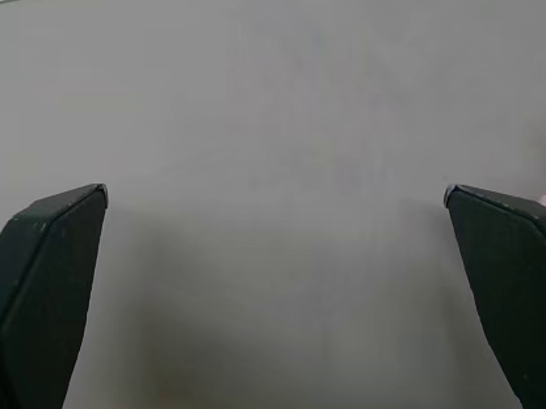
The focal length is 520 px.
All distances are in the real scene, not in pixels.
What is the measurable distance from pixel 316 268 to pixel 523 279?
0.134 feet

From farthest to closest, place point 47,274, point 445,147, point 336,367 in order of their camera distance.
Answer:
point 445,147 > point 336,367 > point 47,274

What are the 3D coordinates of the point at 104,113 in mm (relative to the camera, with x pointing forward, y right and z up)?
(124, -42, 23)

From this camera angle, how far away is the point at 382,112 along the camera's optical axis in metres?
0.128

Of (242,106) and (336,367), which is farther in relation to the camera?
(242,106)

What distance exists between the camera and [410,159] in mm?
122

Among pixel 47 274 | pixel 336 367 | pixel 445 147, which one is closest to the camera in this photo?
pixel 47 274

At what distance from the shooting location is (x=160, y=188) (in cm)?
11.6

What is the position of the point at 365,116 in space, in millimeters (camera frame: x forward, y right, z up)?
(127, 22, 22)

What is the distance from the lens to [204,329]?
10.2cm

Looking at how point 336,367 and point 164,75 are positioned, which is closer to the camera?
point 336,367

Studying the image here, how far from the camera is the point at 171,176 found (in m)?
0.117

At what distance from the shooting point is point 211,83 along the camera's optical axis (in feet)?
0.426

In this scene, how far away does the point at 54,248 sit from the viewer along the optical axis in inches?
2.83

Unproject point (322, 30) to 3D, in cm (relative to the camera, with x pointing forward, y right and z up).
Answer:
(13.8, 1.3, 4.7)

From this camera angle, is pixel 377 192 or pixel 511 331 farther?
pixel 377 192

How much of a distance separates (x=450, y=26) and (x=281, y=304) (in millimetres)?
89

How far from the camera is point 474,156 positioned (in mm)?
122

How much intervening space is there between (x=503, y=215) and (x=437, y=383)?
0.111 ft

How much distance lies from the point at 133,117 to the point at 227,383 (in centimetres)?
6.6

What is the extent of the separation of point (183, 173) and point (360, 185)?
4.0 centimetres

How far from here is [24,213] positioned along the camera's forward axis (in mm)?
76

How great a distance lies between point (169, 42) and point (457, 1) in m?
0.080
